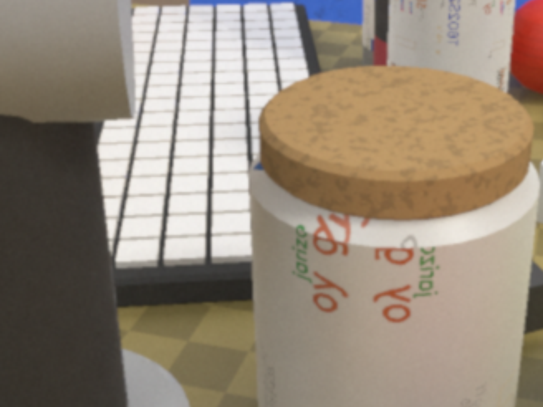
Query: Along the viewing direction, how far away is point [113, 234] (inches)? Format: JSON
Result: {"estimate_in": 16.3}
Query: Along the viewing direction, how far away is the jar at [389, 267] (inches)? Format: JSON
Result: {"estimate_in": 10.2}
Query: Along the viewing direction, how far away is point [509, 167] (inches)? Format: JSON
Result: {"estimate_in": 10.2}
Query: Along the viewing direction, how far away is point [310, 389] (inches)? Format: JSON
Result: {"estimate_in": 11.4}
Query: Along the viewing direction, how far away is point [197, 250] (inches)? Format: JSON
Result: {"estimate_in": 15.8}
